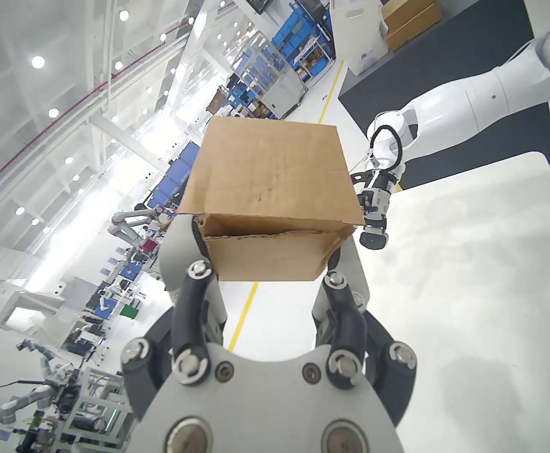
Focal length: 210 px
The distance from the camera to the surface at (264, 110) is 256.8 inches.
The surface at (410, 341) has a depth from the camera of 18.0 inches.
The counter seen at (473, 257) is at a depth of 17.6 inches.
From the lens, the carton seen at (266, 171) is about 3.9 inches away.
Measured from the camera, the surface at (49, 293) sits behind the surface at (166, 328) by 232.3 inches.
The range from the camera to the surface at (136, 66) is 225.7 inches.
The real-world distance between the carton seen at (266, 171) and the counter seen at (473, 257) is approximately 23.5 inches.
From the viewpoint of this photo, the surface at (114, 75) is 213.3 inches away.
